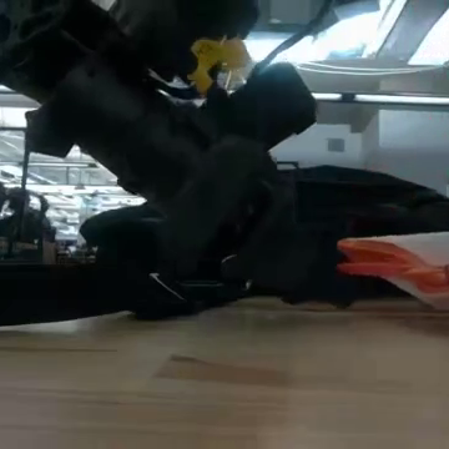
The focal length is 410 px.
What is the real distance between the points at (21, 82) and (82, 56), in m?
0.042
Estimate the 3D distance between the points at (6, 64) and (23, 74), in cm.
1.1
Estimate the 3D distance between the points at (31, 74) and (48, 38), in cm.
2.3
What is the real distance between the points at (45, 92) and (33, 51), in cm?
2.6
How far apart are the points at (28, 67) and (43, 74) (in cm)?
0.9
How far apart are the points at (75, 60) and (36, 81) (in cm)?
2.8
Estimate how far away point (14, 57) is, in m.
0.241
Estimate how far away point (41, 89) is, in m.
0.258
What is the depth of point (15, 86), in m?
0.251
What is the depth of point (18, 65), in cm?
24.8
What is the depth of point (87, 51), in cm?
27.0
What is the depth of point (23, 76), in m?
0.246
